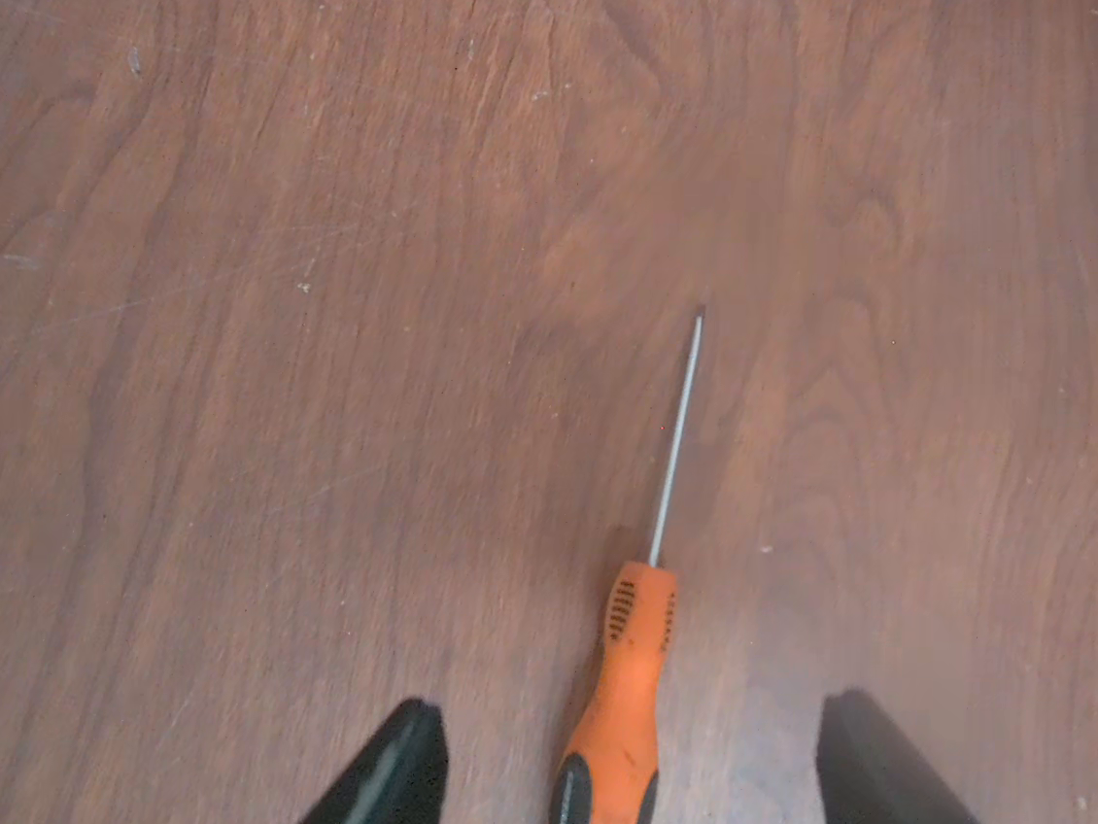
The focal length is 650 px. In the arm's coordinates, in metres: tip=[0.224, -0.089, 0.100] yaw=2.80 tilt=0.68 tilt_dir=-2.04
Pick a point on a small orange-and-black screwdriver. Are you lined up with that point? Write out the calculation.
Small orange-and-black screwdriver: at (639, 615)
Where the gripper would land if it went straight down: (608, 612)
Gap right in the picture ≈ 0.009 m
Gap up in the picture ≈ 0.000 m
Picture right, in the arm's axes = (cos(yaw), sin(yaw)) = (cos(2.80), sin(2.80)) = (-0.942, 0.335)
Picture up, in the arm's axes = (-sin(yaw), cos(yaw)) = (-0.335, -0.942)
Move = gap right × picture right + gap up × picture up = 0.009 × (-0.942, 0.335) + 0.000 × (-0.335, -0.942) = (-0.008, 0.003) m
Target = tip + move = (0.224, -0.089) + (-0.008, 0.003) = (0.216, -0.086) m
Length of the move = √((-0.008)² + 0.003²) = 0.009 m
Lined up (within 0.02 m)? 0.009 < 0.02, so yes
